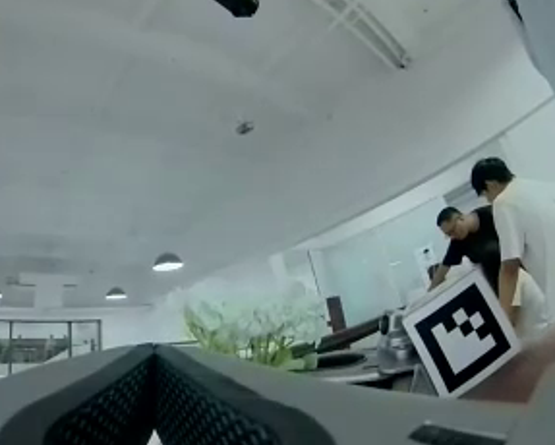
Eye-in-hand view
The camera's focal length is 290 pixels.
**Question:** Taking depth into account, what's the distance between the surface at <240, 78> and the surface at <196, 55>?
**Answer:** 0.62 m.

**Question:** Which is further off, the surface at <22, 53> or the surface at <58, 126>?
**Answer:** The surface at <58, 126>.

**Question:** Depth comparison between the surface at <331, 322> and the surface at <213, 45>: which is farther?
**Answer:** The surface at <331, 322>.

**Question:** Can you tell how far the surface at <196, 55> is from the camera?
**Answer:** 2.52 m.

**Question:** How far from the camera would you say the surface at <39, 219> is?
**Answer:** 3.87 m.

